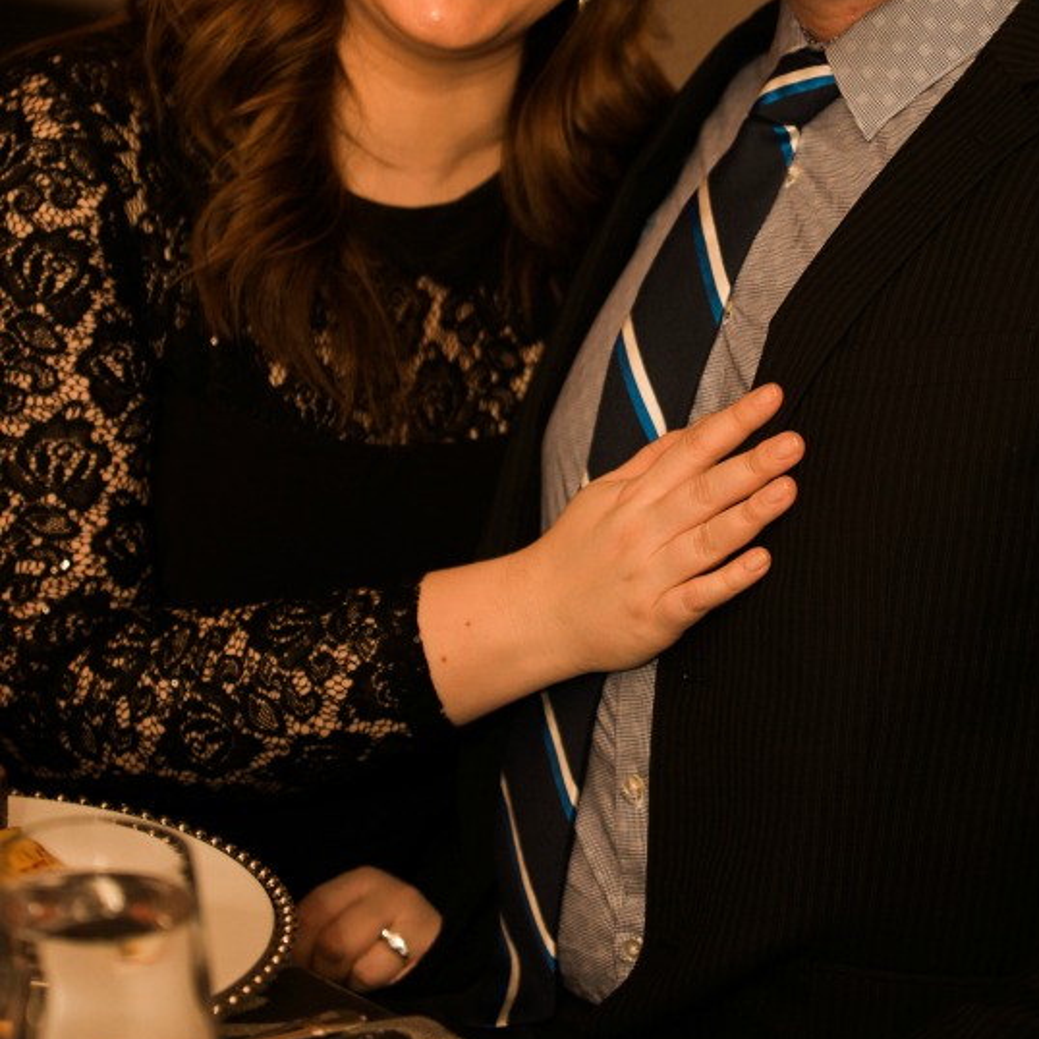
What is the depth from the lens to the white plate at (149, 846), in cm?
131.2
